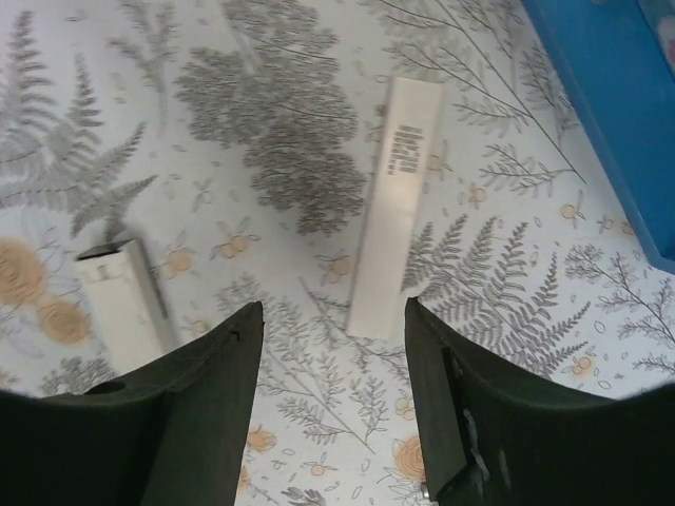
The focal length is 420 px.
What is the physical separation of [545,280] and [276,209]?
17.0 centimetres

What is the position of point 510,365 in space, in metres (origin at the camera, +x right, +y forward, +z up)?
(0.038, 0.090, -0.024)

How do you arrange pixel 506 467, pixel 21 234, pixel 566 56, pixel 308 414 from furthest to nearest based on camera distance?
pixel 308 414
pixel 21 234
pixel 566 56
pixel 506 467

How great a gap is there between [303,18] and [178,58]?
67mm

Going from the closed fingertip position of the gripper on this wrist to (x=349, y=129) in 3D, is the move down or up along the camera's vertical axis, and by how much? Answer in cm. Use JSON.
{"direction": "up", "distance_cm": 8.9}

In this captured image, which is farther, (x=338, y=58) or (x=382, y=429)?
(x=382, y=429)

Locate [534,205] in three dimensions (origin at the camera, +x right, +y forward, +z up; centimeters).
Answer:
(11.5, 24.2, 3.1)

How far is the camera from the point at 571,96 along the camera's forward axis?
0.222 meters

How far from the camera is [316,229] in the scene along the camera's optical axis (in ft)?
0.787

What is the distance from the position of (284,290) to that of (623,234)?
0.209 metres

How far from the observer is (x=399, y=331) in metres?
0.261

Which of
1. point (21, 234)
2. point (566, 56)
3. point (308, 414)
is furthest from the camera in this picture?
point (308, 414)

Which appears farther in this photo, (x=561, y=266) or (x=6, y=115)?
(x=561, y=266)

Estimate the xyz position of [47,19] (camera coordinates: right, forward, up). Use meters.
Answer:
(-0.144, 0.204, 0.118)

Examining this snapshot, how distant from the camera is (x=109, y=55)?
20.9cm

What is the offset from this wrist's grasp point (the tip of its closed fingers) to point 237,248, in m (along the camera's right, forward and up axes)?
(-0.057, 0.092, 0.025)

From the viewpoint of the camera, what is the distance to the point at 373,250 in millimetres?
244

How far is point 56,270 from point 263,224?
124 millimetres

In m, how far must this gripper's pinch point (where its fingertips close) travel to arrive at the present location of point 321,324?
0.110

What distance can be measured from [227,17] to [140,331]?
6.75 inches

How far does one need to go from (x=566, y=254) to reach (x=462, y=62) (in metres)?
0.130

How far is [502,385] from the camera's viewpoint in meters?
0.076

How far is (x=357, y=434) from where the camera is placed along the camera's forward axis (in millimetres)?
281

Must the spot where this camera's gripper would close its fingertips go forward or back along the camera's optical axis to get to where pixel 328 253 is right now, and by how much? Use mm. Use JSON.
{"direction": "forward", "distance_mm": 95}

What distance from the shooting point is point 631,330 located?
269 mm

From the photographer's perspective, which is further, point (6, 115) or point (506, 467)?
point (6, 115)

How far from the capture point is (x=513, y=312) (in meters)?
0.261
